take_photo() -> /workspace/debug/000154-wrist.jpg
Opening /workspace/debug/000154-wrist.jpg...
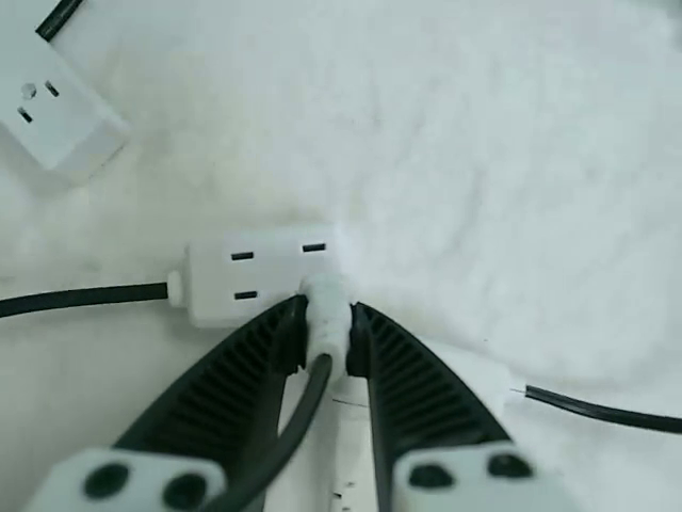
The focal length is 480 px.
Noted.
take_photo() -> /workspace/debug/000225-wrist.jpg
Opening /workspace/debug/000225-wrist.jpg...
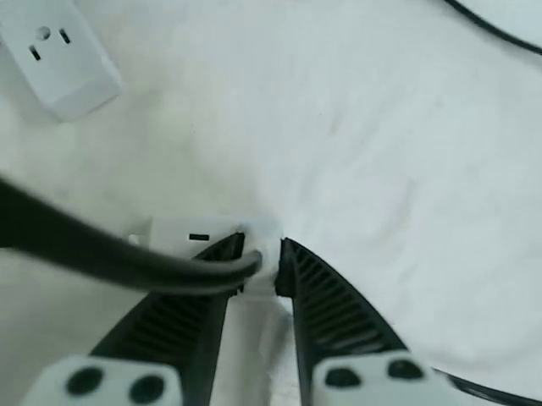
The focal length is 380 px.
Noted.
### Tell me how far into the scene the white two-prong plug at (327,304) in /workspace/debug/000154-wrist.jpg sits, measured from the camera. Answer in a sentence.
That's 131 mm.

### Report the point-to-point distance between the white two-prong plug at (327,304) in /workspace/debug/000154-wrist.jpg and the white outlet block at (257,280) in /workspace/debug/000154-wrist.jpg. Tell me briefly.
Around 35 mm.

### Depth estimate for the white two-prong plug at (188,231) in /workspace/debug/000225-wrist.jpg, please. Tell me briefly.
Estimated at 137 mm.

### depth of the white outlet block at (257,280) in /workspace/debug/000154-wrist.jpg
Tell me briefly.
About 157 mm from the camera.

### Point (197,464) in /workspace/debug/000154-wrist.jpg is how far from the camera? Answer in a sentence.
I'd estimate 75 mm.

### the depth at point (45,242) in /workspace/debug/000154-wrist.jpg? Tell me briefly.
170 mm, roughly.

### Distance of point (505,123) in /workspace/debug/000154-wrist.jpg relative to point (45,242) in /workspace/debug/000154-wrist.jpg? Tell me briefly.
~167 mm

